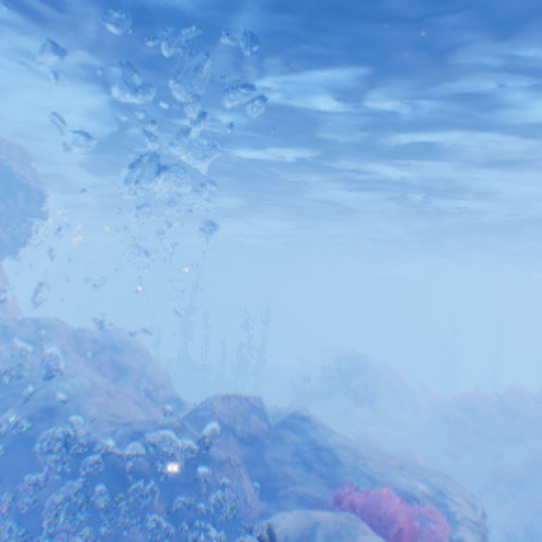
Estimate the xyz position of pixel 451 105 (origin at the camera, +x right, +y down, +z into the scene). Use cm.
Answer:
(526, -495, 1719)

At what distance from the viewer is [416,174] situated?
84.1 feet

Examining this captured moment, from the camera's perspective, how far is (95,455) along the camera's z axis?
13751mm

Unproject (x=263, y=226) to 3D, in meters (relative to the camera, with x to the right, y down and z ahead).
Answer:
(-0.63, -3.69, 44.82)

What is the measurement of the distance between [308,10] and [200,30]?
2.78 meters

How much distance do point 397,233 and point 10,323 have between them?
2942 cm

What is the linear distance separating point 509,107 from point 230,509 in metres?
12.9

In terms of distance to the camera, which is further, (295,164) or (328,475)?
(295,164)

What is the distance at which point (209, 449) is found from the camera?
1356cm

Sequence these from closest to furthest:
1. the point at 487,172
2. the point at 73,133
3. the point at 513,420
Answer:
the point at 73,133
the point at 487,172
the point at 513,420

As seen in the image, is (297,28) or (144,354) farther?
(144,354)

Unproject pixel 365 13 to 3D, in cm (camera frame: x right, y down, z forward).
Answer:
(203, -553, 1211)

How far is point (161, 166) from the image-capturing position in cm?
2774

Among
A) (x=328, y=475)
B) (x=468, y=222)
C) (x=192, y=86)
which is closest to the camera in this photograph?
(x=328, y=475)

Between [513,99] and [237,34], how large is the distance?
816 cm

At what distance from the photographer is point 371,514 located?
10.7m

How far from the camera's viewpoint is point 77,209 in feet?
144

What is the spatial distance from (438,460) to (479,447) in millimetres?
2086

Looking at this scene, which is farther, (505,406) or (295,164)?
(505,406)

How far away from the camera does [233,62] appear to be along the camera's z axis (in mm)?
15050

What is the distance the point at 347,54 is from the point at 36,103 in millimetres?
11369

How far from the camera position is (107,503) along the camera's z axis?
1366 cm

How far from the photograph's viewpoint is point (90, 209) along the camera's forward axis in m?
43.3
